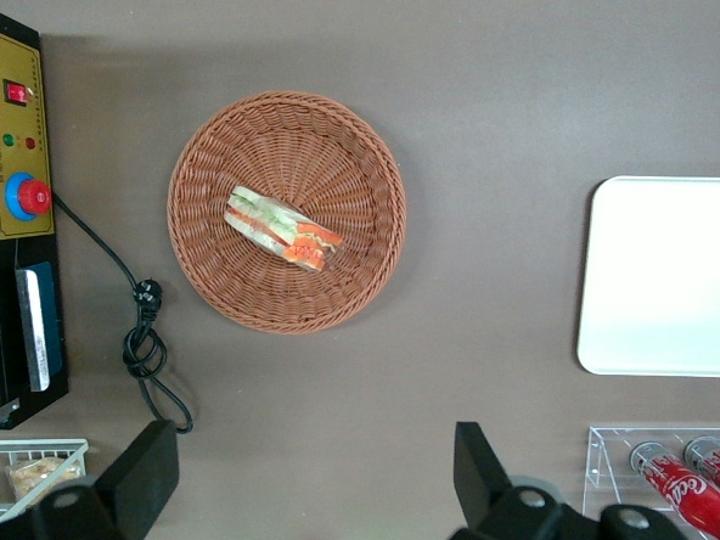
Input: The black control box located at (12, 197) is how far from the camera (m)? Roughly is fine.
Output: Its depth is about 0.54 metres.
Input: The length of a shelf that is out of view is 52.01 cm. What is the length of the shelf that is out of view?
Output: The shelf is 52.01 cm long.
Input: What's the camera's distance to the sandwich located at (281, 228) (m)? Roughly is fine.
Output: Maybe 0.52 metres.
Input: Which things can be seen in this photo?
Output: There is a wicker basket with a wrapped food item, a black and yellow machine with a cord, a white rectangular board or tray, a white basket with a packaged item, a clear container with red cans, and dark gripper parts.
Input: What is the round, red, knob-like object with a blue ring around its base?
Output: It is a push button on the yellow panel of the machine.
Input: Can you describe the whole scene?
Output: A grey surface is seen from above, with a round woven basket holding a wrapped food item near the middle. A black and yellow machine with a bundled cord is on the left, and a white rectangular board or tray is on the right. Along the bottom are a white basket, dark gripper parts and a clear container of red cans.
